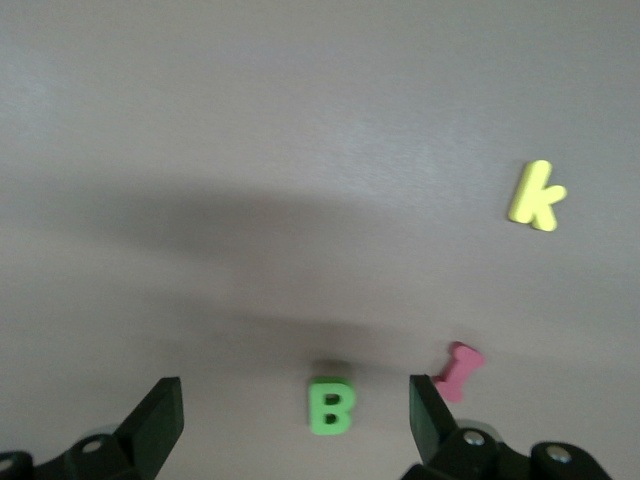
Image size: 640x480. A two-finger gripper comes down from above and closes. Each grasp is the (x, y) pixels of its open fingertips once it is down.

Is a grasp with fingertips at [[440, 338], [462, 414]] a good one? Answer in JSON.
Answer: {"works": false, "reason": "slips"}

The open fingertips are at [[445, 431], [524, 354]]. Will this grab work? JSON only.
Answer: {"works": false, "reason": "misses"}

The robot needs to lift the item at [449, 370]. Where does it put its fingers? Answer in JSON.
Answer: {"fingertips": [[424, 378], [494, 355]]}

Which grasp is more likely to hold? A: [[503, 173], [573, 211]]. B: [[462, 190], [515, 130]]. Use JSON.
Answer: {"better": "A", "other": "misses"}

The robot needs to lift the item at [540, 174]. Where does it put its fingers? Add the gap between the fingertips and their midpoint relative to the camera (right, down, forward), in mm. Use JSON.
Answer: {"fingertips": [[498, 183], [574, 207]], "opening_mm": 43, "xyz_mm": [114, -24, 204]}

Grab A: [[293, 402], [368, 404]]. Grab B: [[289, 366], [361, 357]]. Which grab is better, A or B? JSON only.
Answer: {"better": "A", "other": "misses"}

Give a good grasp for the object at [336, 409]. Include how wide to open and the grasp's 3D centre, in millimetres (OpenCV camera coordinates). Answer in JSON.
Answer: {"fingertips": [[292, 402], [370, 402]], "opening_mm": 44, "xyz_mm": [5, 91, 219]}

